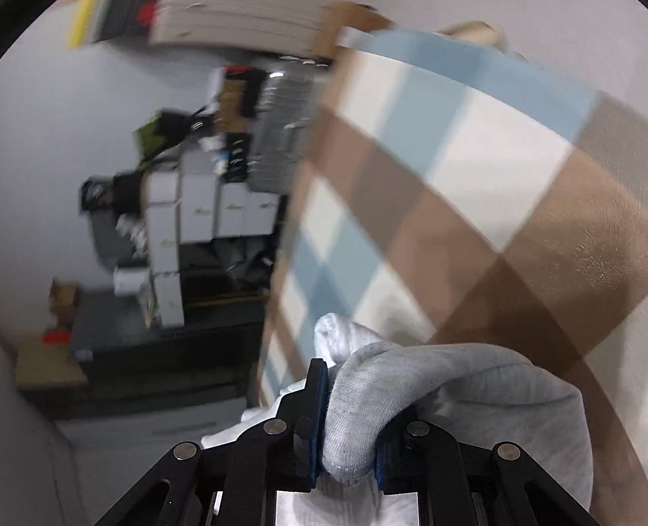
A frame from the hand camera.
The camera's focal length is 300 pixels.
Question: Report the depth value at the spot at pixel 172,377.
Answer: 1.93 m

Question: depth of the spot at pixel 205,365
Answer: 2.01 m

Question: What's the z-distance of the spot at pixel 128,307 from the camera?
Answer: 1.58 m

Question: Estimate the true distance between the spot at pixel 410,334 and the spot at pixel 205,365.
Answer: 2.20 m

